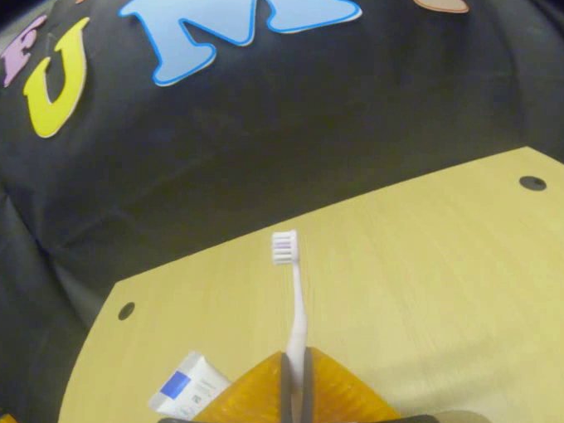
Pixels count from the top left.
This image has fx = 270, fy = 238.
- In terms of distance to the camera, which is greater: the point at (194, 250) or the point at (181, 311)?
- My answer is the point at (194, 250).
- Estimate depth: the point at (454, 262).
- Roughly 26.2 cm from the viewpoint.
- What's the depth of the point at (356, 158) in this frame?
- Depth: 45.1 cm.
